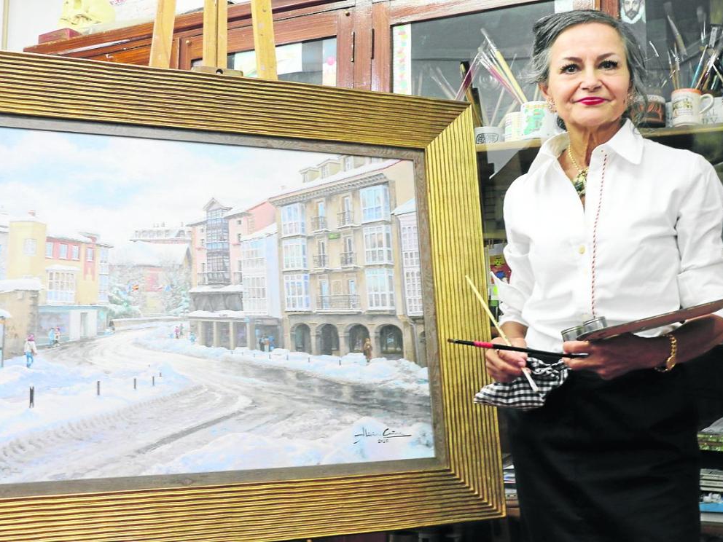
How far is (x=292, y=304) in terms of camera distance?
1318 millimetres

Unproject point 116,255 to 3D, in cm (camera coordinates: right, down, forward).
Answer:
(-40, -3, 122)

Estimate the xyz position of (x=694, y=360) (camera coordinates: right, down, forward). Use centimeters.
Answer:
(70, 19, 155)

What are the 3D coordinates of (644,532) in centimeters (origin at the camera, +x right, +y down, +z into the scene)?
(43, 40, 112)

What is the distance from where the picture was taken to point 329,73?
6.25 ft

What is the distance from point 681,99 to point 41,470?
1.44 metres

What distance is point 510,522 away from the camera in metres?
1.71

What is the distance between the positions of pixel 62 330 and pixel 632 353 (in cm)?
88

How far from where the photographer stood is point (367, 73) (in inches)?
73.1

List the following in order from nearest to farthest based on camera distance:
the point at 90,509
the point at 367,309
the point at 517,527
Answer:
the point at 90,509 < the point at 367,309 < the point at 517,527

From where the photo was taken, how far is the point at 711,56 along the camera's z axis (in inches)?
63.7

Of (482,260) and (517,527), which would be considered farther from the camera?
(517,527)

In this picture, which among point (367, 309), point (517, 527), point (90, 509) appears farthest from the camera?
point (517, 527)

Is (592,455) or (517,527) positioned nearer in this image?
(592,455)

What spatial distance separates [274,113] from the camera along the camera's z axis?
130 centimetres

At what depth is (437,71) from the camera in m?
1.83

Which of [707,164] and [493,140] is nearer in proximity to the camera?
[707,164]

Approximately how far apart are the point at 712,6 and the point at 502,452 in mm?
1126

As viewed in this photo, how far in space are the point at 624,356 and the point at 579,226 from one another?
0.76 feet

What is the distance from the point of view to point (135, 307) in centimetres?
123

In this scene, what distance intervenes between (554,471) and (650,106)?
0.83 m

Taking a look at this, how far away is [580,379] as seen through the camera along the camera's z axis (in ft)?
3.91

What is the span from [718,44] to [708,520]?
102 cm
